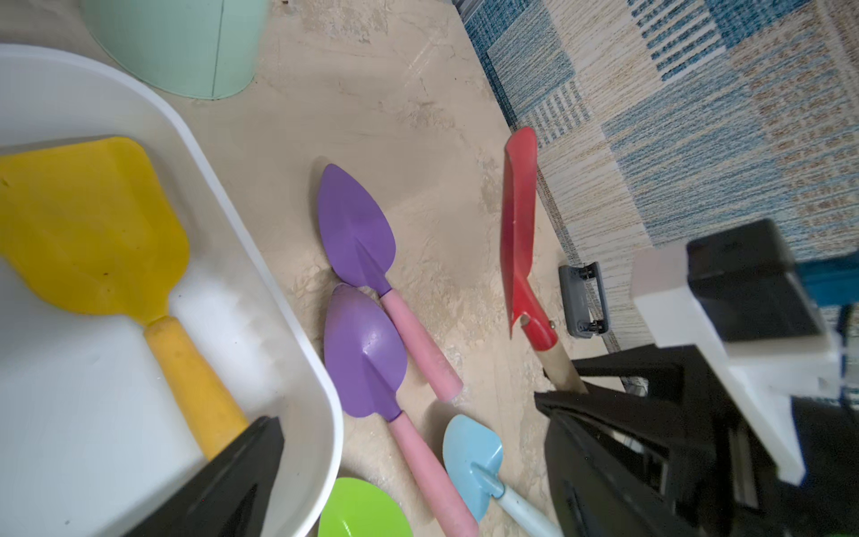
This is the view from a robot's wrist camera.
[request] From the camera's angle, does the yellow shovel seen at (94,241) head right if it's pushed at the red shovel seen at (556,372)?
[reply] Yes.
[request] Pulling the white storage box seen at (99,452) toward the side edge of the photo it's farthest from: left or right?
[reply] Right.
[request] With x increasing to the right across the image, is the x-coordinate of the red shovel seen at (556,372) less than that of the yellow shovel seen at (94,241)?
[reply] No.
